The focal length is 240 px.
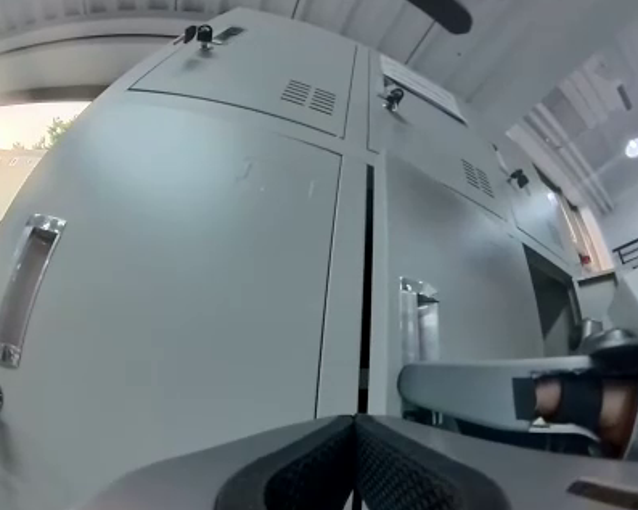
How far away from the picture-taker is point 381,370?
130 millimetres

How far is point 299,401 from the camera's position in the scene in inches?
5.28

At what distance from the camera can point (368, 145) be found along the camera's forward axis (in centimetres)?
28.4

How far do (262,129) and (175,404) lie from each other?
24.7 centimetres

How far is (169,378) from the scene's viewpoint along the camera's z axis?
12.1 centimetres

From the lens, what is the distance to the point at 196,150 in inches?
8.10

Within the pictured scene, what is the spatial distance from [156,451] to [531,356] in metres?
0.38

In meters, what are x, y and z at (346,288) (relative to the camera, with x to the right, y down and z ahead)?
(0.021, 0.026, 0.183)

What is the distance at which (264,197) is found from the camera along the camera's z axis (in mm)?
202

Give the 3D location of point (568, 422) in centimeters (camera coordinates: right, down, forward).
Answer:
(10.4, 6.6, 5.3)

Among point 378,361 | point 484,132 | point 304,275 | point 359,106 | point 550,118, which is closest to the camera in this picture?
point 378,361

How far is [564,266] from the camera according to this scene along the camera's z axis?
0.37 metres

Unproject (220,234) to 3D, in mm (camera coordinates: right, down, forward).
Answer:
(-71, -16, 175)

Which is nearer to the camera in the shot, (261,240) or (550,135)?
(261,240)

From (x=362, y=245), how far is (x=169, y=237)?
0.15 m

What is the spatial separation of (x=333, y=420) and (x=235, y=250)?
129 mm

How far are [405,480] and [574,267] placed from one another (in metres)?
0.67

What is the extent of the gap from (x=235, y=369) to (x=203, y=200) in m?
0.13

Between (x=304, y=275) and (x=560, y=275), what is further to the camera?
(x=560, y=275)

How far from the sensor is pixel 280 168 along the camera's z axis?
8.75 inches

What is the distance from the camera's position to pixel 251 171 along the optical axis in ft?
0.69

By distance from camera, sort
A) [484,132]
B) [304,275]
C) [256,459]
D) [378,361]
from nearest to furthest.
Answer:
[256,459] < [378,361] < [304,275] < [484,132]

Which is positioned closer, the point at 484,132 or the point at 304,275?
the point at 304,275
